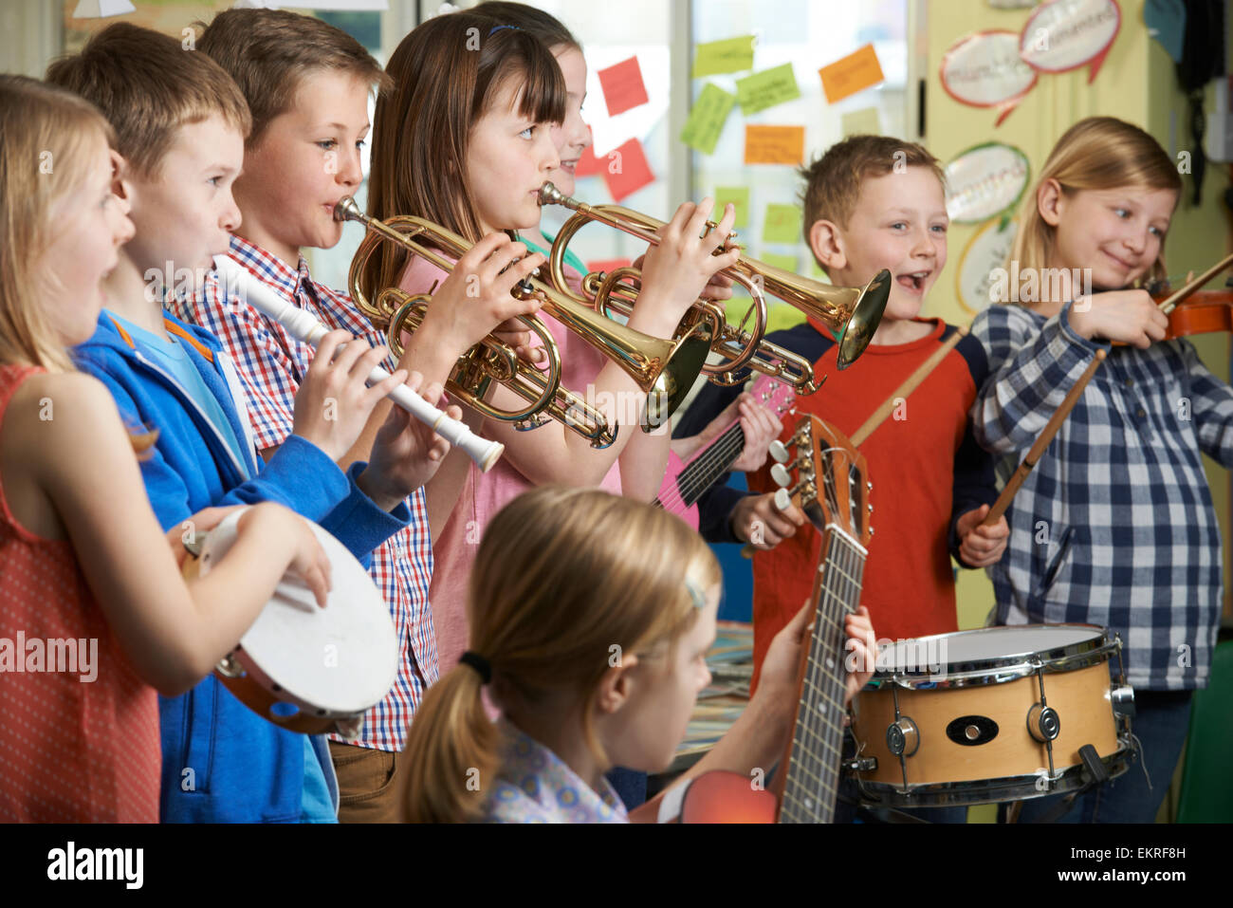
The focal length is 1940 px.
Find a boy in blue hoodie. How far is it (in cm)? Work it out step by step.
Location: (209, 399)
Opposite edges: (159, 36), (301, 820)
Span in pixels = √((301 − 159)² + (820 − 36)²) = 797 px
Physical span ≈ 72.1 cm
Distance = focal length × physical span ÷ span in pixels = 1940 × 72.1 ÷ 797 = 175.5 cm
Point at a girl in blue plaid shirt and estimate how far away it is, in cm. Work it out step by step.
Location: (1111, 443)
Opposite edges: (1081, 122), (1141, 818)
Span in pixels = √((1141 − 1081)² + (818 − 122)²) = 699 px
Physical span ≈ 91.7 cm
Distance = focal length × physical span ÷ span in pixels = 1940 × 91.7 ÷ 699 = 254.5 cm
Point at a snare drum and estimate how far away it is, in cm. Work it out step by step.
Location: (990, 715)
Opposite edges: (857, 743), (1129, 689)
Span in pixels = √((1129 − 857)² + (743 − 689)²) = 277 px
Physical span ≈ 30.9 cm
Distance = focal length × physical span ÷ span in pixels = 1940 × 30.9 ÷ 277 = 216.4 cm
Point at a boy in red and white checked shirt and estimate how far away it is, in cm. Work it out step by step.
Location: (271, 361)
Opposite edges: (290, 16), (389, 818)
Span in pixels = √((389 − 290)² + (818 − 16)²) = 808 px
Physical span ≈ 84.0 cm
Distance = focal length × physical span ÷ span in pixels = 1940 × 84.0 ÷ 808 = 201.7 cm
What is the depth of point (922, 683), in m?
2.164
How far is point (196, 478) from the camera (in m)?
1.739
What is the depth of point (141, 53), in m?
1.801
